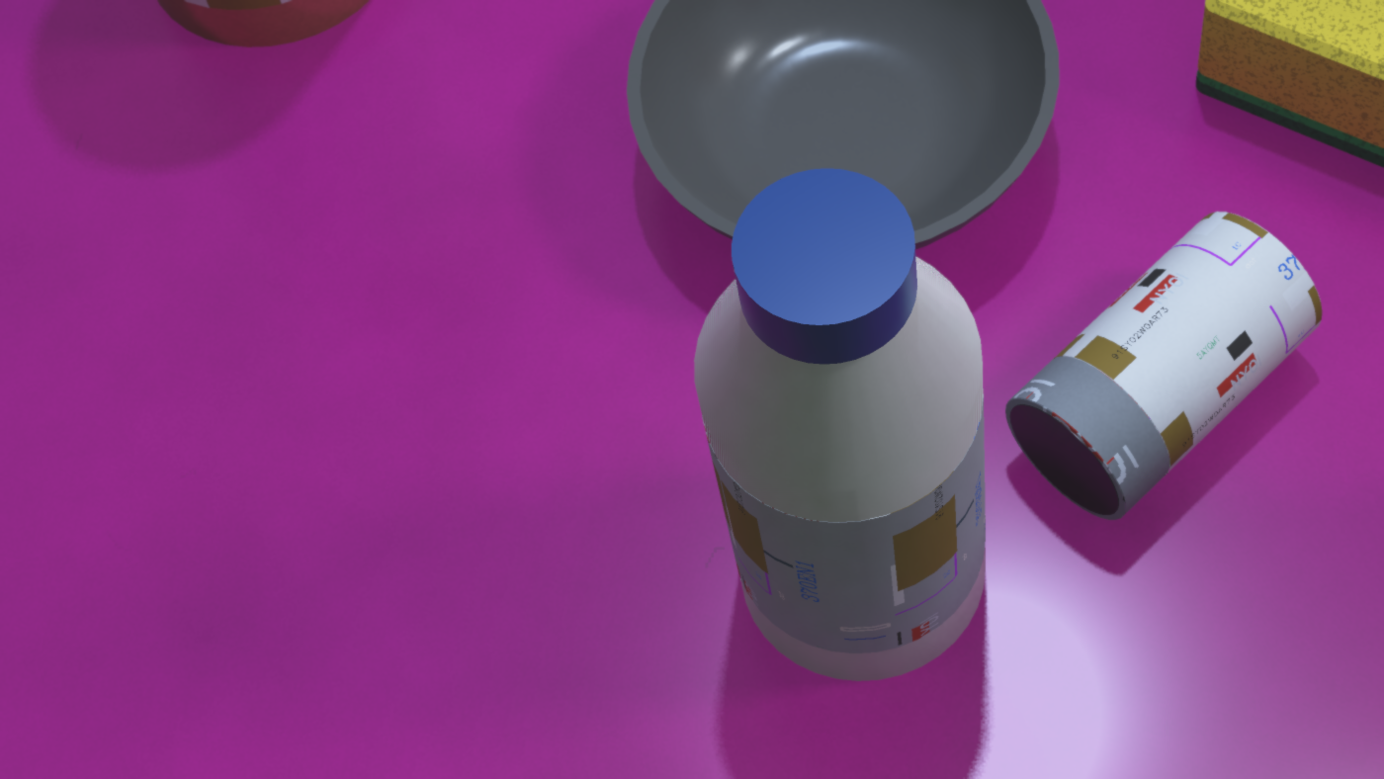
Judging by eye, the battery seen at x=1165, y=364 is 48.5 cm from the camera.
The straight-line distance between the battery seen at x=1165, y=364 and the bottle seen at x=846, y=430 is 10.3 cm.
Relative to the camera, the bowl seen at x=843, y=100 sits at a depth of 55.8 cm.
Measured from the camera, the spot at x=665, y=49 is 55.1 cm away.
As the crow flies, the spot at x=1163, y=702 to the bowl seen at x=843, y=100 is 16.0 cm.
With the spot at x=828, y=223 set to zero depth, the spot at x=990, y=476 sits at 11.6 cm.
Of the spot at x=1225, y=81 and the bottle seen at x=846, y=430, the one with the larger depth is the spot at x=1225, y=81.
Measured from the camera, the spot at x=1163, y=702 is 48.5 cm away.
